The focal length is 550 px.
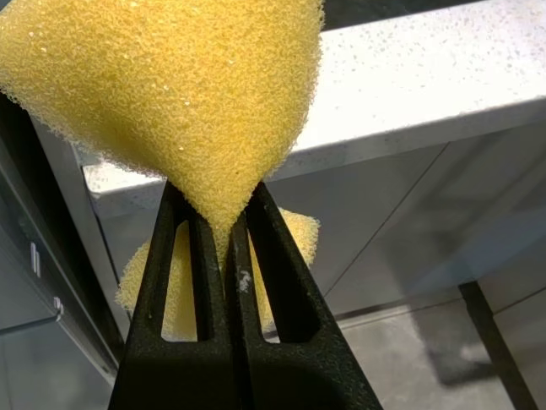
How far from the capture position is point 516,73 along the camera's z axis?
0.450m

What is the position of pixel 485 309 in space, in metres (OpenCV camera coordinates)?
(0.397, 0.199, 1.135)

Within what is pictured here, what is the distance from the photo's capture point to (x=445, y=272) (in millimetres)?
955

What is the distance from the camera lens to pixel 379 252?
0.740 m

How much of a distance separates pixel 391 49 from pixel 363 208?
0.609 ft

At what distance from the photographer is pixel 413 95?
42.8cm

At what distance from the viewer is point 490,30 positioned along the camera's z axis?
467mm

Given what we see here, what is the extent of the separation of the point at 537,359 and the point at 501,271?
0.528 feet

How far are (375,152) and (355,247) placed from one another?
275 mm

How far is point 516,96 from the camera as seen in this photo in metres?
0.440

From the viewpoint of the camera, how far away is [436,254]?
835mm

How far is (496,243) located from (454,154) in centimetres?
39.3

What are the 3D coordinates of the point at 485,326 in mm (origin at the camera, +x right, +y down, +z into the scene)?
(395, 231, 1132)

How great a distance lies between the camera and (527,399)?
3.568 feet

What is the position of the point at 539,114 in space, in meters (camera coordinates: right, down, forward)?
(0.202, -0.070, 0.466)

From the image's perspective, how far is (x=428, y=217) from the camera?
0.670 m

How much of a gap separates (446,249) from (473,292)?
1.239 feet

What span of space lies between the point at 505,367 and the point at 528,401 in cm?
6.6
